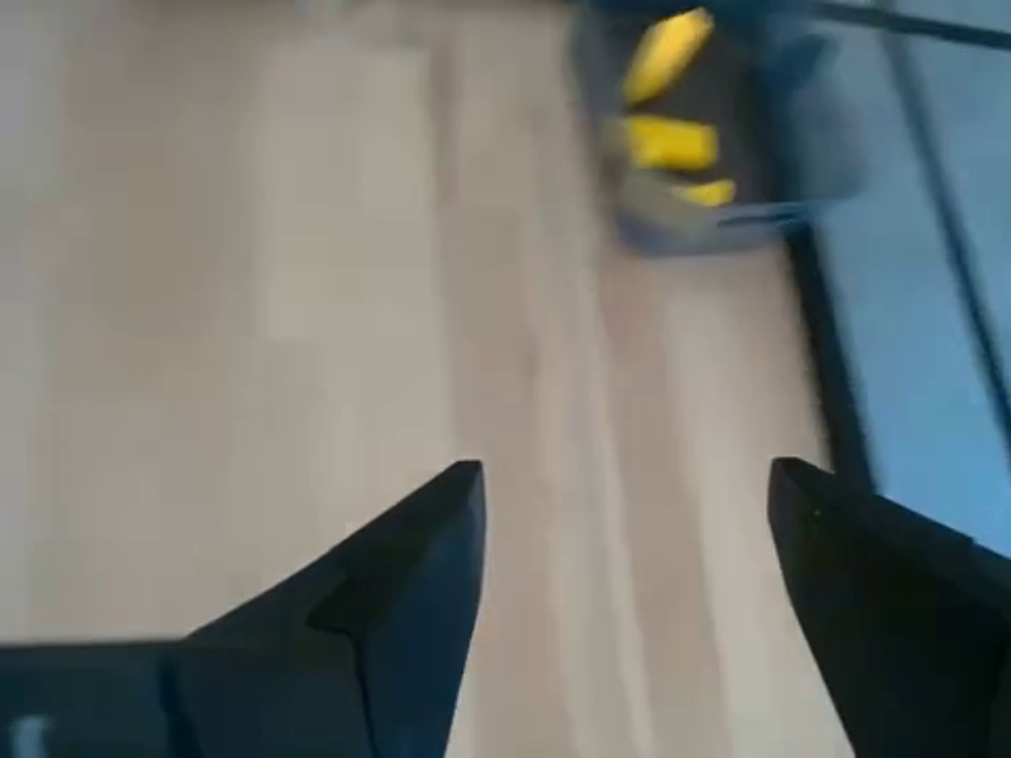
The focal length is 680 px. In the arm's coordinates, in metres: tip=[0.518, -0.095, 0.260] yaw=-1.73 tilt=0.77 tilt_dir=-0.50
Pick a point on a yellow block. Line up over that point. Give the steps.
Yellow block: pixel (675, 38)
Going straight down, the gripper lands at: (428, 585)
Gap right in the picture ≈ 0.116 m
Gap up in the picture ≈ 0.322 m
Picture right, in the arm's axes = (cos(yaw), sin(yaw)) = (cos(-1.73), sin(-1.73)) = (-0.159, -0.987)
Picture up, in the arm's axes = (-sin(yaw), cos(yaw)) = (0.987, -0.159)
Move = gap right × picture right + gap up × picture up = 0.116 × (-0.159, -0.987) + 0.322 × (0.987, -0.159) = (0.299, -0.166) m
Goal = tip + move = (0.518, -0.095) + (0.299, -0.166) = (0.817, -0.261) m
Distance to move = √(0.299² + (-0.166)²) = 0.342 m
Lined up to begin with (within 0.02 m)? 0.342 ≥ 0.02, so no
